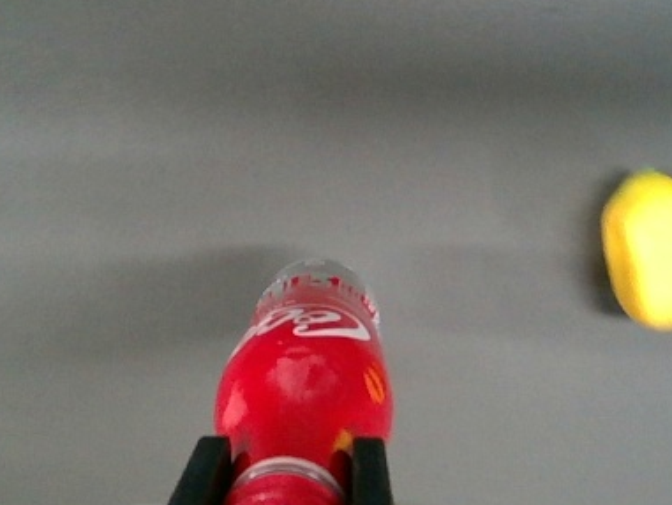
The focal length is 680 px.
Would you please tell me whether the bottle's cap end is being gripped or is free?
It is being gripped.
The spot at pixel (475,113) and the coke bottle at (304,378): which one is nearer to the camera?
the coke bottle at (304,378)
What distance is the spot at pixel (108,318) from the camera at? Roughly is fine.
0.41 m
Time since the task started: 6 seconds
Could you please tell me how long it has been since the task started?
6 seconds
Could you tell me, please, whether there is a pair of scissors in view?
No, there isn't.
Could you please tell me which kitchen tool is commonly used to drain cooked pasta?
A colander
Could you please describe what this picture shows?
A gripper's dark fingers are around the neck of a red bottle with white lettering, above a plain grey surface with a yellow object at the right edge.
